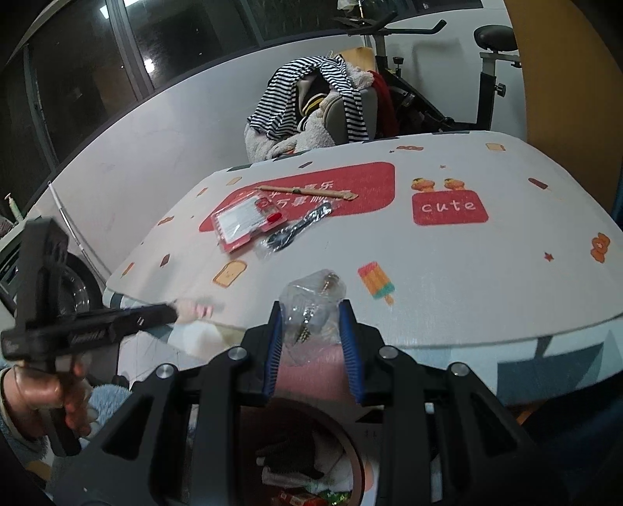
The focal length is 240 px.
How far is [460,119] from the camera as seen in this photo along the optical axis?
0.95 meters

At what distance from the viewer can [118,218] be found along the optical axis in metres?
0.98

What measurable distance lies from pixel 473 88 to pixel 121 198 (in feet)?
6.15

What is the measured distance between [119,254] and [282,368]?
1399 mm

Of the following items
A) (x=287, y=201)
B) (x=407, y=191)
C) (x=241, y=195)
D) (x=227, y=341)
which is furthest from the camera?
(x=241, y=195)

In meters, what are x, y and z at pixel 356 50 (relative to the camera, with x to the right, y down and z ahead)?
(0.203, -0.907, 0.793)

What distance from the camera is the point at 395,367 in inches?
2.78

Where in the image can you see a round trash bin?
(312,467)

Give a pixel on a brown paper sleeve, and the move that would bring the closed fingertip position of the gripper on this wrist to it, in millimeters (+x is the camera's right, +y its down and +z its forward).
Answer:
[308,192], offset (-7, -134, 268)

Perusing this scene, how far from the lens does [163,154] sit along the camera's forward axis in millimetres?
981

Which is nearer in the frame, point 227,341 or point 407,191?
point 227,341

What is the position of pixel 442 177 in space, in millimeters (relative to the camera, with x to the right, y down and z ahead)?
(197, -108, 311)

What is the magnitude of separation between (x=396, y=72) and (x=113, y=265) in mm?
1866

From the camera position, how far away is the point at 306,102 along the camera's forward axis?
80.3cm

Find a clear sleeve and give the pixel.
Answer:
[294,234]

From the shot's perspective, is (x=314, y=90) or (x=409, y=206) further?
(x=314, y=90)

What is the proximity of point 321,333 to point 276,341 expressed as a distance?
1.63 inches

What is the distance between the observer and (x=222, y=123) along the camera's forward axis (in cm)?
105.6

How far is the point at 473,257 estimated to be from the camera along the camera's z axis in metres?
0.19

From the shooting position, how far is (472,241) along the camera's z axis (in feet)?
0.67
